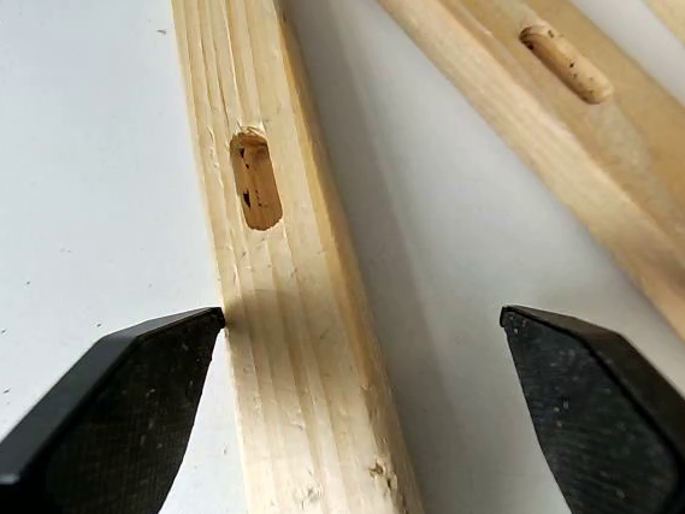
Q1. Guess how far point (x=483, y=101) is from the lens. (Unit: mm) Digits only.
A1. 127

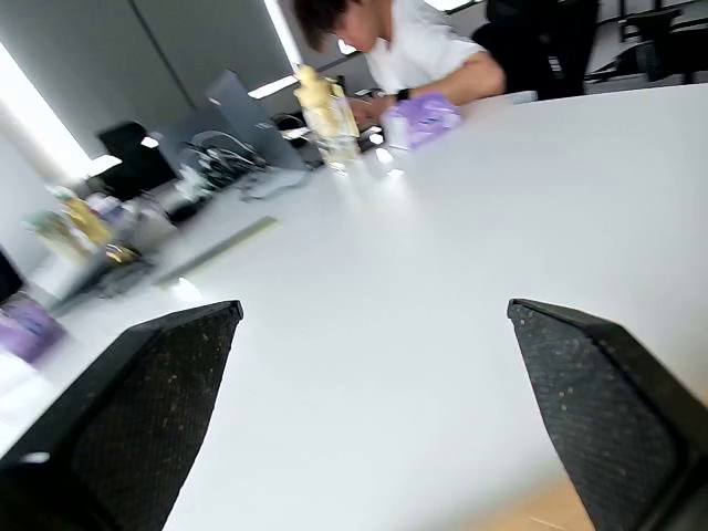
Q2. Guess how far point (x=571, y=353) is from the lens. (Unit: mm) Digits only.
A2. 70

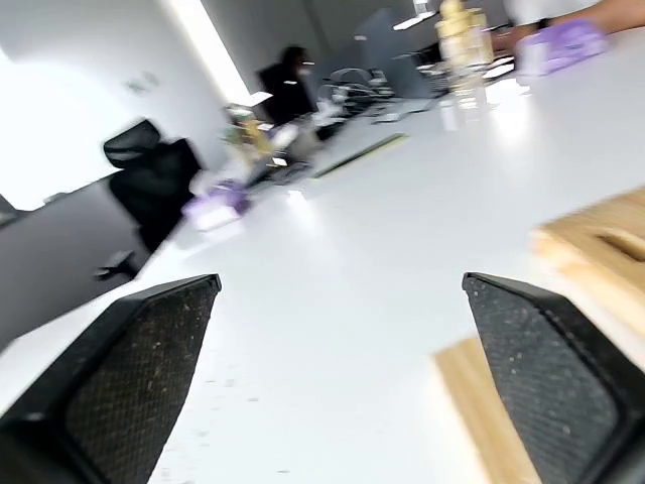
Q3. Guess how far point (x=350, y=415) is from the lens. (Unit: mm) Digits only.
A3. 196

